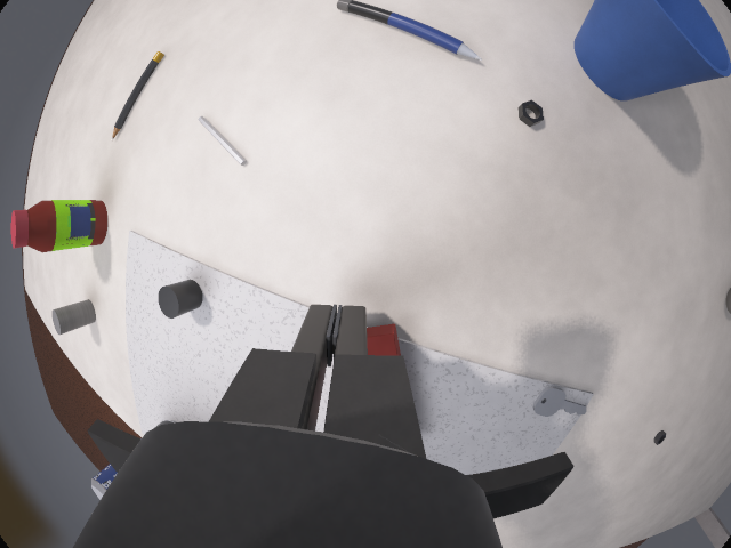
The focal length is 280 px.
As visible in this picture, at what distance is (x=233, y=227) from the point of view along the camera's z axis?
0.16 meters

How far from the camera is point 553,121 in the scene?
0.388 feet

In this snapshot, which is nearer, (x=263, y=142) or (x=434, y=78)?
(x=434, y=78)

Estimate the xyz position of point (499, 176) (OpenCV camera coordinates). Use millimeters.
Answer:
(71, -52, 130)

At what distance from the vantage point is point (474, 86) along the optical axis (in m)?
0.12

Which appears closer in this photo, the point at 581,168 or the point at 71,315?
the point at 581,168

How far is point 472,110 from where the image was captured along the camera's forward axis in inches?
4.95

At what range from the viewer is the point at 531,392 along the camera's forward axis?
0.14m

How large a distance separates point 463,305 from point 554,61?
0.547 feet

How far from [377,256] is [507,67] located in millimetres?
138

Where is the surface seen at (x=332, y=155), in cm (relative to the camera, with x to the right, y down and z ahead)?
(-1.8, -6.4, 14.2)

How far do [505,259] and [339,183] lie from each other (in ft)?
0.32

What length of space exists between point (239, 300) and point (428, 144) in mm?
143

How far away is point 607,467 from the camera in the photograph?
0.14m

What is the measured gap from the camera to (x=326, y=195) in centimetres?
14.6

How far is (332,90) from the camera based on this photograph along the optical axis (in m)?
0.14
